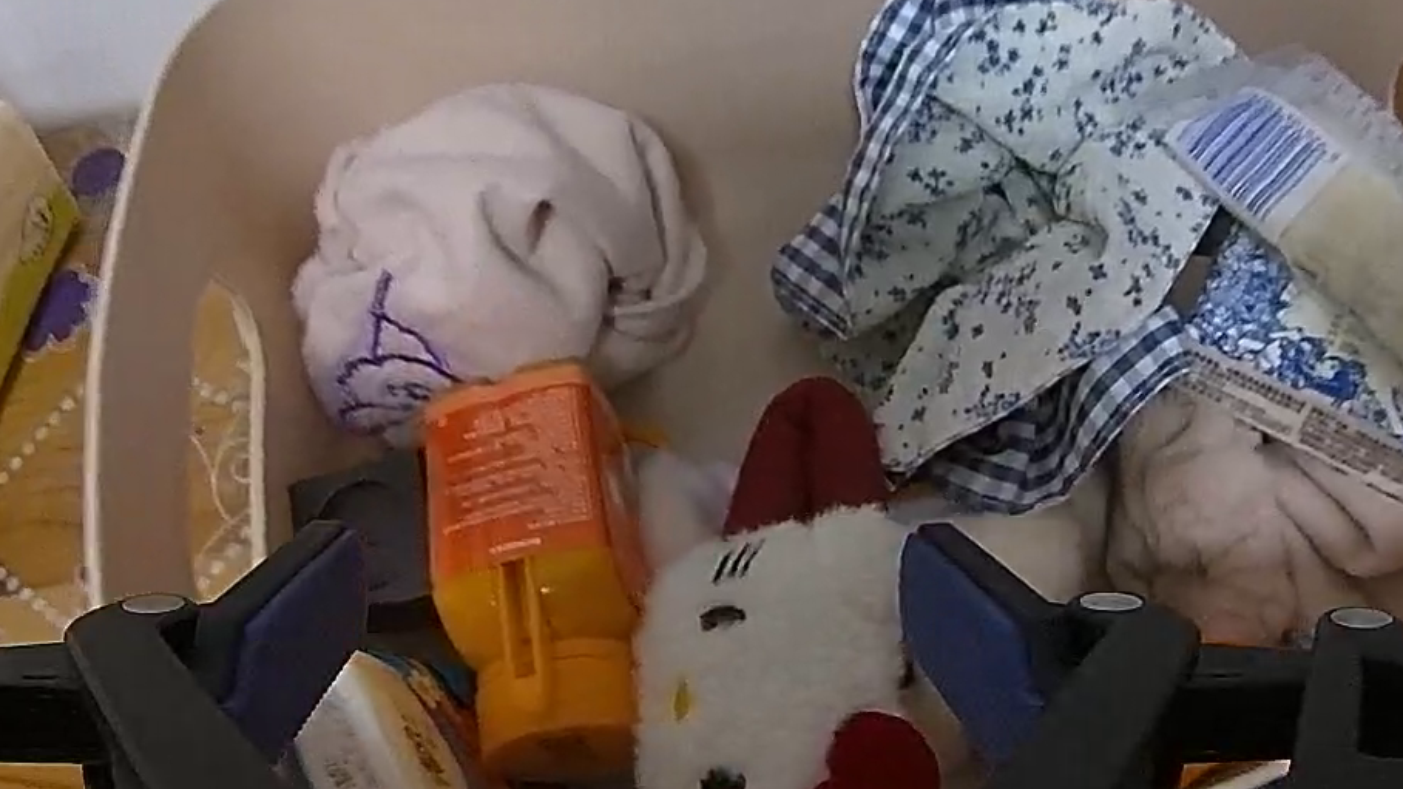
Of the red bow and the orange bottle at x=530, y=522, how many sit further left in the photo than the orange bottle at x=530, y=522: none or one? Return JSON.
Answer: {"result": "none"}
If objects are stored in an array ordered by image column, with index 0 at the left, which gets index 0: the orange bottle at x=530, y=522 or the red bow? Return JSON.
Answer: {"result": "the orange bottle"}
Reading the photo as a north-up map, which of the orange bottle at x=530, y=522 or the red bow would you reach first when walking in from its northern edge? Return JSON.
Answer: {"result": "the orange bottle"}
